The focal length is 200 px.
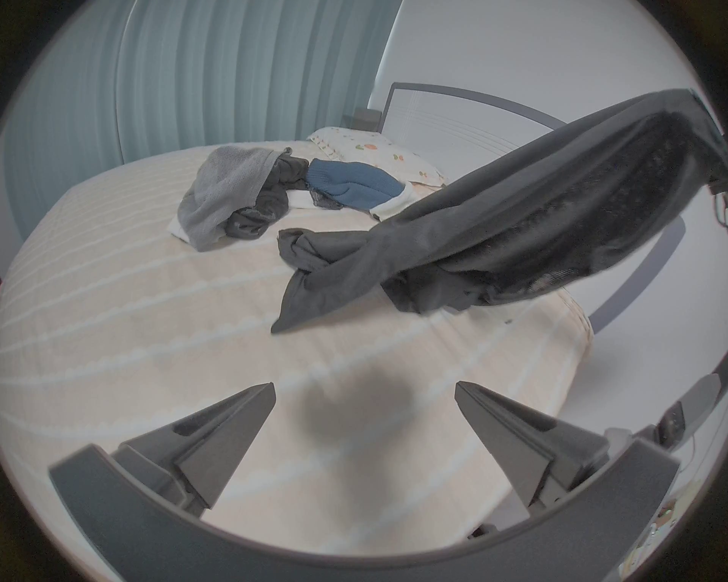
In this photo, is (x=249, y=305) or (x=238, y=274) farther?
(x=238, y=274)

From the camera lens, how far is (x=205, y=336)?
0.593 feet

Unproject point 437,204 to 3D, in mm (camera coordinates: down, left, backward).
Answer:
(-78, -68, -163)

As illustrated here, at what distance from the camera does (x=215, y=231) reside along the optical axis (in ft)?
0.811

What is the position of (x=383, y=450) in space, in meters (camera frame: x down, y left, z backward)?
(0.150, -0.019, -0.152)

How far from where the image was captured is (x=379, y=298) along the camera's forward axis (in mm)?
280

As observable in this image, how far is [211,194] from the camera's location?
0.225 metres

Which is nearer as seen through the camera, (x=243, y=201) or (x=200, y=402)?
(x=200, y=402)

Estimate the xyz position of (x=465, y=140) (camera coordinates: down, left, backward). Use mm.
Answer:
(-607, -413, -616)

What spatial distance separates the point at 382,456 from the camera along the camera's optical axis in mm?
149

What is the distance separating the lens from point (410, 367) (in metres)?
0.218

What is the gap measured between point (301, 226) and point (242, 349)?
0.835ft

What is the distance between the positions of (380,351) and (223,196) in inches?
12.16

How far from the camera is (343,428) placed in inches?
6.31

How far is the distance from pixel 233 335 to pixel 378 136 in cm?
122.4

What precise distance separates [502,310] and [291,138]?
154.1cm

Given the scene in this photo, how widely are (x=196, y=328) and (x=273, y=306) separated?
3.84 inches

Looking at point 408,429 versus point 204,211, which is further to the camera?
point 204,211

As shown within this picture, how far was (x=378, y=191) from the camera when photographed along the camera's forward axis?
0.386 m

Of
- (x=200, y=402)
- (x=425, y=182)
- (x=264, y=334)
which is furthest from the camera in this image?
(x=425, y=182)

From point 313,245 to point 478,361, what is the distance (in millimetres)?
278

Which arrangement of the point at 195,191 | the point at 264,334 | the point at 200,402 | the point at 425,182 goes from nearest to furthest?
the point at 200,402 < the point at 264,334 < the point at 195,191 < the point at 425,182

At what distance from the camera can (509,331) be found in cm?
29.5
